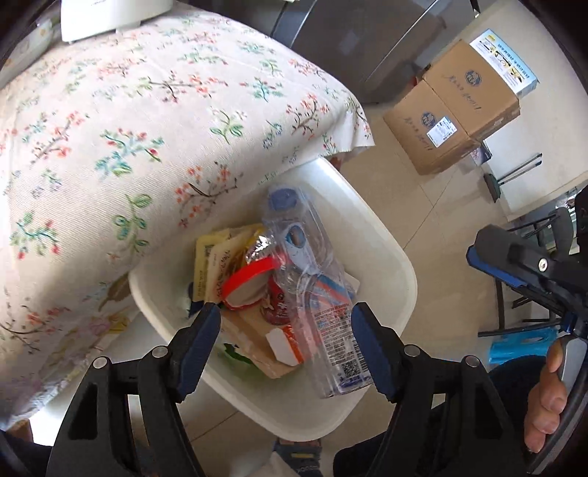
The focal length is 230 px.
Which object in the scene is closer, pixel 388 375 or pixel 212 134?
pixel 388 375

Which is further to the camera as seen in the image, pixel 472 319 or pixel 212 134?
pixel 472 319

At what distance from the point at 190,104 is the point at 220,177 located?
0.074 metres

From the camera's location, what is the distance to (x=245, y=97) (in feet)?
0.526

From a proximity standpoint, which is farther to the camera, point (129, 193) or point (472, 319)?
point (472, 319)

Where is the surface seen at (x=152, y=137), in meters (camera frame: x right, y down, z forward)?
(-0.091, -0.074, 0.119)

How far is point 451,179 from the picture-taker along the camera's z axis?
1086 mm

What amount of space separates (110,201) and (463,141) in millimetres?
1059

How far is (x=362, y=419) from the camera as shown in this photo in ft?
1.783

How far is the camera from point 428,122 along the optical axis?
0.726 m

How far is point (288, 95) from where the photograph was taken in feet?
0.592

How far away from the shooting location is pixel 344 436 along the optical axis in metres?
0.508

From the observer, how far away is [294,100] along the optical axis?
18.1 cm

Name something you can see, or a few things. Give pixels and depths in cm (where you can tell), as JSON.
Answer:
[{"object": "red can", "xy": [274, 305]}, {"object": "floral cloth", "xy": [128, 128], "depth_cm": 11.4}, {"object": "white trash bin", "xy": [397, 264], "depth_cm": 21.5}, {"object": "clear plastic bottle", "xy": [312, 294]}]

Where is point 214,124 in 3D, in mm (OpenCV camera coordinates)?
(-53, -89, 140)

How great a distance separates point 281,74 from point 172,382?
0.272 m

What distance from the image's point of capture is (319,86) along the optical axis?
208mm

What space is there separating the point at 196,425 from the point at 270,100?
0.551 metres
